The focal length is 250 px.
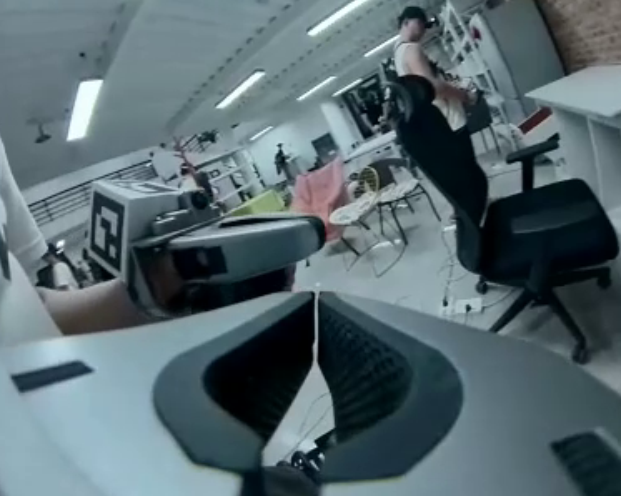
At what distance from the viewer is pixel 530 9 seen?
1032 mm

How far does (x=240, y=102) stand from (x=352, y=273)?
3679 millimetres

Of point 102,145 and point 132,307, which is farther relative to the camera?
point 102,145

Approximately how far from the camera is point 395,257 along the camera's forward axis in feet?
6.743

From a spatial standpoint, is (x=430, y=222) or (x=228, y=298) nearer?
(x=228, y=298)

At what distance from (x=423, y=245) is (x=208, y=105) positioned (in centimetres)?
399.0

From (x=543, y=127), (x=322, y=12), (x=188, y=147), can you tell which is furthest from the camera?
(x=188, y=147)

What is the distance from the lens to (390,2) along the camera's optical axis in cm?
270.4

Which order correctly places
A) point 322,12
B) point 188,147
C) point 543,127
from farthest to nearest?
point 188,147 > point 322,12 > point 543,127

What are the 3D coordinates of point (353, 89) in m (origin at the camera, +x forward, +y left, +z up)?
(3.881, -0.794, 2.843)

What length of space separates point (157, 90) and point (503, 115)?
441.7cm

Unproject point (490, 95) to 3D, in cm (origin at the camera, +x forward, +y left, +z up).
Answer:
(203.6, -202.2, 155.0)

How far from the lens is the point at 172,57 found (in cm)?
219.3

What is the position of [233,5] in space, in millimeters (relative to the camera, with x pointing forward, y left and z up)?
(1790, 876, 2477)

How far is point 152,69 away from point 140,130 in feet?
6.211

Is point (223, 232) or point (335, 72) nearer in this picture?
point (223, 232)

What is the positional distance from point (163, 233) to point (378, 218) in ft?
9.047

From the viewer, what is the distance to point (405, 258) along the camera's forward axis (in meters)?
1.959

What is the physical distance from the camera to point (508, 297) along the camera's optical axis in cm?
111.8

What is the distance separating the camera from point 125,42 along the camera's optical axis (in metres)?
1.559

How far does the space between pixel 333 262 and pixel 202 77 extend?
129.91 inches

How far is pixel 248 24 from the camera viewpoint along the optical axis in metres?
2.242

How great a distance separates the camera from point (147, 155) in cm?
395.4
